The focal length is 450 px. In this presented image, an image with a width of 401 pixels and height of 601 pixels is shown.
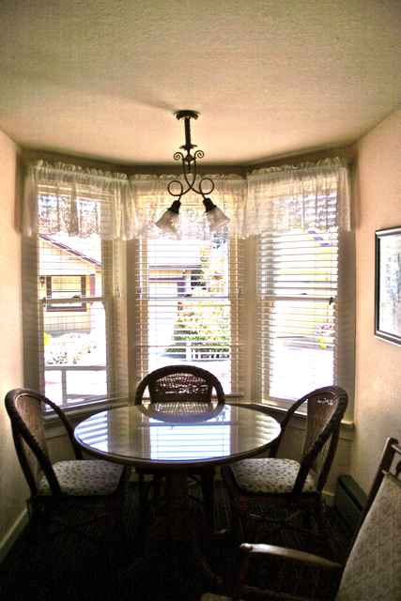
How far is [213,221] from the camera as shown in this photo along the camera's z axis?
2.46 m

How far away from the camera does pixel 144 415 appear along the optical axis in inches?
107

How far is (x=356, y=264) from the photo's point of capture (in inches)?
118

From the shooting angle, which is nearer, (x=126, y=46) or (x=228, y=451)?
(x=126, y=46)

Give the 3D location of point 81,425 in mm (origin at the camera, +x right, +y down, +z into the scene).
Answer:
(-659, 693, 2512)

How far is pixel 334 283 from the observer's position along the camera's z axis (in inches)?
123

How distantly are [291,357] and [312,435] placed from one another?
0.82m

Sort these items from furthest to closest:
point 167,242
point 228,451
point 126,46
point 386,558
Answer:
point 167,242 → point 228,451 → point 126,46 → point 386,558

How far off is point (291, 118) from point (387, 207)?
71 centimetres

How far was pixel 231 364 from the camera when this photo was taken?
3.57 meters

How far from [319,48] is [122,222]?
1.94m

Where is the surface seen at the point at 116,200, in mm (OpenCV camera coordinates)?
(-604, -723, 3287)

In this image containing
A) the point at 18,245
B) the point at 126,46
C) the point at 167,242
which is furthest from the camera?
the point at 167,242

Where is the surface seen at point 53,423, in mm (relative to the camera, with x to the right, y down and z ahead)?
(-998, 841, 3098)

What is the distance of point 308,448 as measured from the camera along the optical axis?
2.57m

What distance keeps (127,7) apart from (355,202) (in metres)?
1.96

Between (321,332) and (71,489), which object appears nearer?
(71,489)

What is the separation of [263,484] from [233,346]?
4.40ft

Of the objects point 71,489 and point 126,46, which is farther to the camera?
point 71,489

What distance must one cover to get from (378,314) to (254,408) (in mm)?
1321

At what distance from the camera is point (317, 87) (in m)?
2.07

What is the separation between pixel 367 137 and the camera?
2.73m

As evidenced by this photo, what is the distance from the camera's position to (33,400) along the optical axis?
2.54 meters
